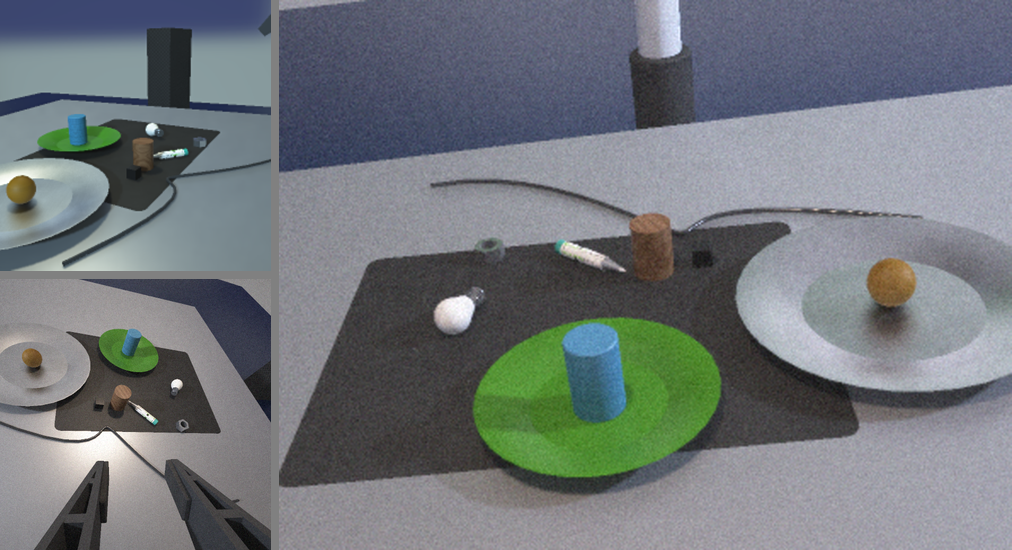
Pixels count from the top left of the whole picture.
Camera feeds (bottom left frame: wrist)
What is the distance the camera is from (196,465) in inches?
14.72

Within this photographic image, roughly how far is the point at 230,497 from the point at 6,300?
76.7 centimetres

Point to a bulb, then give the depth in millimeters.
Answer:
[176, 386], 449 millimeters

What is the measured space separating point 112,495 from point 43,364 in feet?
1.068

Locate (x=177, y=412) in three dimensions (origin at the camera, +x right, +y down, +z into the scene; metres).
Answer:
(0.107, -0.005, 0.435)

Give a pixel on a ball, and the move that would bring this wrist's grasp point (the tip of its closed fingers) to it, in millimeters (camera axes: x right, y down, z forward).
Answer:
(31, 357), offset (-220, -148, 237)

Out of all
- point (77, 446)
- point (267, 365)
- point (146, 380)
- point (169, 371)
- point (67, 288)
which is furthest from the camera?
point (267, 365)

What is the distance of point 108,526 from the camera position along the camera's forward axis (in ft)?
0.846

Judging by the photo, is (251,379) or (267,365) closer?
(267,365)

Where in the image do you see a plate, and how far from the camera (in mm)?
[18, 380], 321 mm

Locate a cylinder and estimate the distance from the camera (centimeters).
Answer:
(120, 397), 33.2 centimeters

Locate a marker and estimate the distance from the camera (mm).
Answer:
[144,413], 381 mm

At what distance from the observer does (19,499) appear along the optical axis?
0.232m

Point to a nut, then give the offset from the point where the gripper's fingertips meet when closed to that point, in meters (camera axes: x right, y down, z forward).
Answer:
(183, 424), offset (0.118, -0.004, 0.332)

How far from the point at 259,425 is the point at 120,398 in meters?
0.449

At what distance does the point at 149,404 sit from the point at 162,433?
8.1cm

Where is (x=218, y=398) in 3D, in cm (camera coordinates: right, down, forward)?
(25.4, -5.0, 52.5)

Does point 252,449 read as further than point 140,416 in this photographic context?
Yes

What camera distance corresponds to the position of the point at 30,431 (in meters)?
0.281

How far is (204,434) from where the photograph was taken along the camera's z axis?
428mm

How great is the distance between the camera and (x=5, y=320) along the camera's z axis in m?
0.393

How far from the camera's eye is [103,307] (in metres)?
0.577

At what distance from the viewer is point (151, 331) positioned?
595mm
